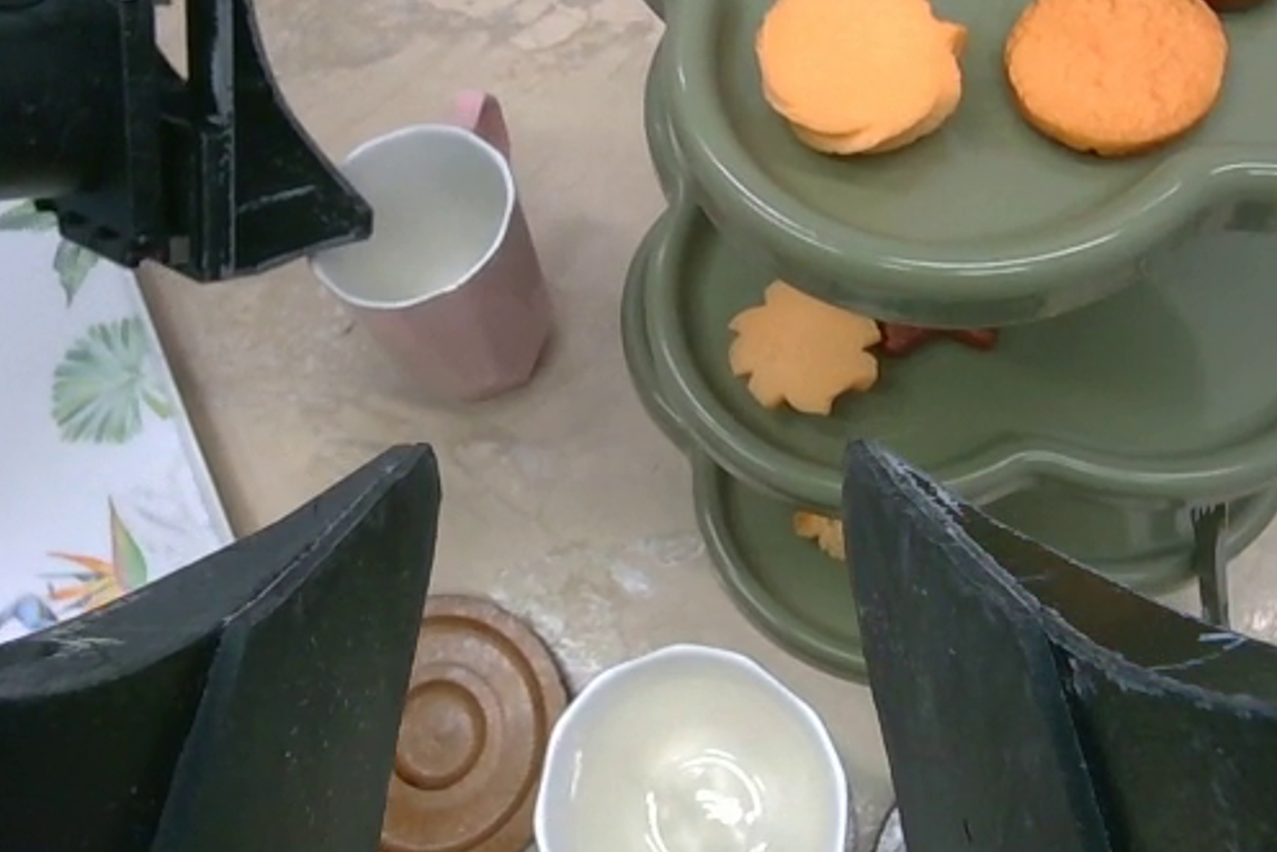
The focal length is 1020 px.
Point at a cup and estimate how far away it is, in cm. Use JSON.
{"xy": [464, 305], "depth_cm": 38.4}
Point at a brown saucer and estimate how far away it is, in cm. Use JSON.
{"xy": [487, 691], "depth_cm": 40.2}
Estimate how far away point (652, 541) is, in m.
0.427
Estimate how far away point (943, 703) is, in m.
0.100
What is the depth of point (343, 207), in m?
0.371
